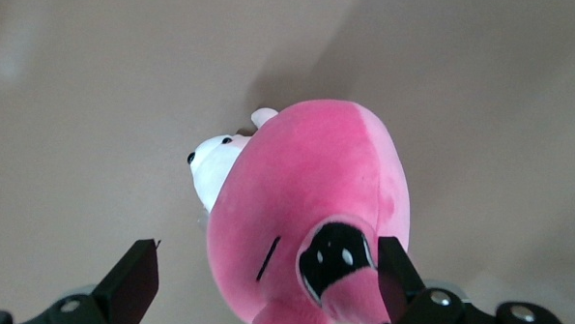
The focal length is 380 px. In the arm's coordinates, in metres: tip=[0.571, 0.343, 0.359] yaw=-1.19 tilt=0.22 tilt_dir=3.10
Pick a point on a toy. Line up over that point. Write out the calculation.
Toy: at (312, 190)
Spot straight below the gripper: (283, 170)
Gap right in the image: about 0.018 m
Gap up in the image: about -0.006 m
Image right, in the arm's axes = (cos(yaw), sin(yaw)) = (cos(-1.19), sin(-1.19)) = (0.372, -0.928)
Image up, in the arm's axes = (-sin(yaw), cos(yaw)) = (0.928, 0.372)
Move = gap right * image right + gap up * image up = 0.018 * (0.372, -0.928) + (-0.006) * (0.928, 0.372) = (0.001, -0.019) m
Target = tip + move = (0.571, 0.343) + (0.001, -0.019) = (0.572, 0.324) m
Distance to move = sqrt(0.001^2 + (-0.019)^2) = 0.019 m
Lined up before moving (within 0.02 m)? 0.019 < 0.02, so yes
